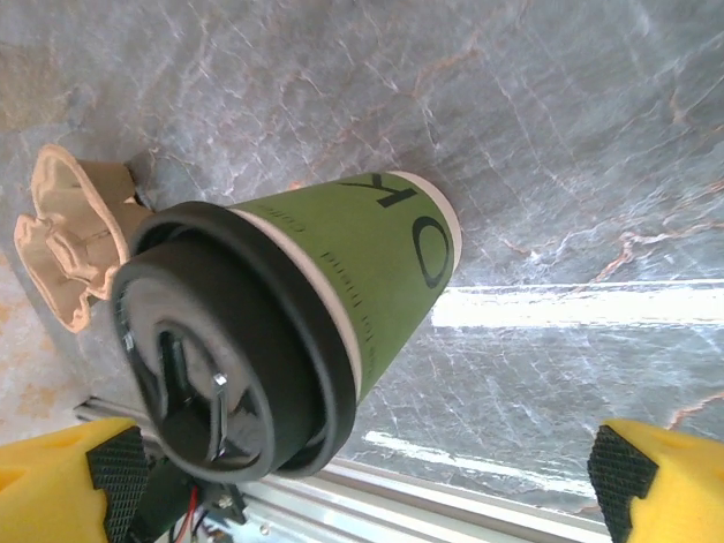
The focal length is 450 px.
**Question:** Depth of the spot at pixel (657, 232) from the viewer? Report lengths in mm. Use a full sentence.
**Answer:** The camera is separated from the spot at pixel (657, 232) by 152 mm.

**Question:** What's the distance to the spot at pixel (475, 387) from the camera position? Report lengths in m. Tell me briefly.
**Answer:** The spot at pixel (475, 387) sits 0.226 m from the camera.

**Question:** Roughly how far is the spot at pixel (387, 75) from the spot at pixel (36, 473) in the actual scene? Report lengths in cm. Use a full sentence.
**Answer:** The actual distance between the spot at pixel (387, 75) and the spot at pixel (36, 473) is close to 17.4 cm.

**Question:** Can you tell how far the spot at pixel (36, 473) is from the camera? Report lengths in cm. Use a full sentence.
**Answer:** The camera sees the spot at pixel (36, 473) at a depth of 6.8 cm.

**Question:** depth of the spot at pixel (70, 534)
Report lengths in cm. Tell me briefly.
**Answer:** The depth of the spot at pixel (70, 534) is 7.2 cm.

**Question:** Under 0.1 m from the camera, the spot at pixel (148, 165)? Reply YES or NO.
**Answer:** NO.

